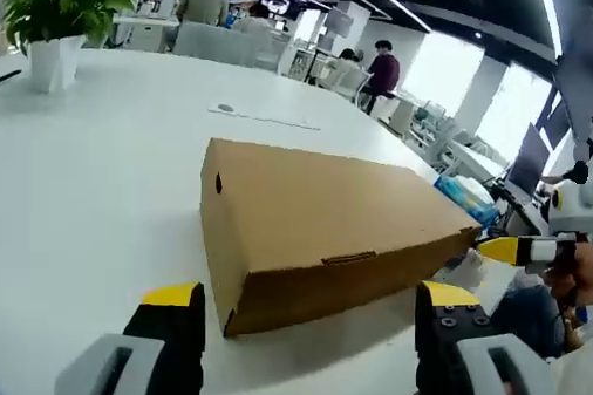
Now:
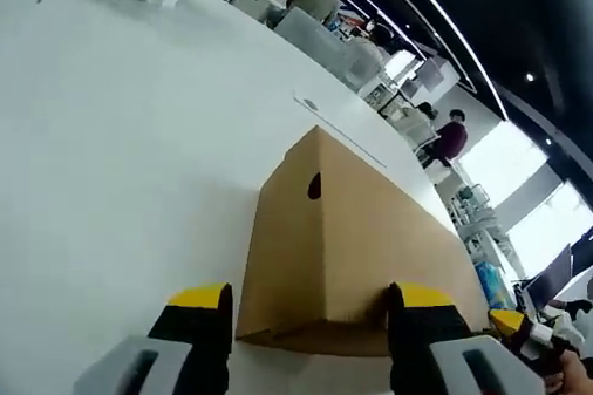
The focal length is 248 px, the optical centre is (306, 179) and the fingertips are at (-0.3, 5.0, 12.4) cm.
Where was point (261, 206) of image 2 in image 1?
[203, 217]
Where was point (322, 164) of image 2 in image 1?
[219, 165]
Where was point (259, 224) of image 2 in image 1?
[206, 234]
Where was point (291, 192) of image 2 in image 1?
[212, 196]
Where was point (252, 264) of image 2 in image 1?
[211, 264]
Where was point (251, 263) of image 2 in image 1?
[210, 264]
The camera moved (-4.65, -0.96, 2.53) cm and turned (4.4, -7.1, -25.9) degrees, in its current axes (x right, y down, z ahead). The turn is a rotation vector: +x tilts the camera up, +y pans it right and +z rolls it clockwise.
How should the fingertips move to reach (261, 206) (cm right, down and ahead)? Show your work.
Same point in image 1: (203, 217)
Lens distortion: too large to triangulate
Estimated depth ≈ 22.1 cm
Right of the camera = (x − centre x) × depth / focal length = (261 − 306) × 22.1 / 248 = -4.0 cm
Down from the camera = (y − centre y) × depth / focal length = (206 − 179) × 22.1 / 248 = 2.4 cm
Offset = (right, down, depth) − fingertips = (-4.0, 2.4, 22.1) − (-0.3, 5.0, 12.4) = (-3.7, -2.6, 9.7) cm
Between the fingers? no
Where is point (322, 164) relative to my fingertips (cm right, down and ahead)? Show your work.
Same point in image 1: (219, 165)
Lens distortion: small
Without the rotation = (219, 165) rotated by (-4.4, 7.1, 25.9) degrees = (262, 155)
Disparity in x = 262 − 322 = -60 px
Pixels from centre = 262 − 306 = -44 px
Depth = (focal length × move right − pixels from centre × move ahead) / disparity = (248 × (-4.65) − (-44) × 2.53) / (-60) = (-1153.2 − (-111.32)) / (-60) = -1041.88 / (-60) = 17.4 cm
Right of the camera = (x − centre x) × depth / focal length = (322 − 306) × 17.4 / 248 = 1.1 cm
Down from the camera = (y − centre y) × depth / focal length = (164 − 179) × 17.4 / 248 = -1.1 cm
Offset = (right, down, depth) − fingertips = (1.1, -1.1, 17.4) − (-0.3, 5.0, 12.4) = (1.4, -6.1, 5.0) cm
Between the fingers? no
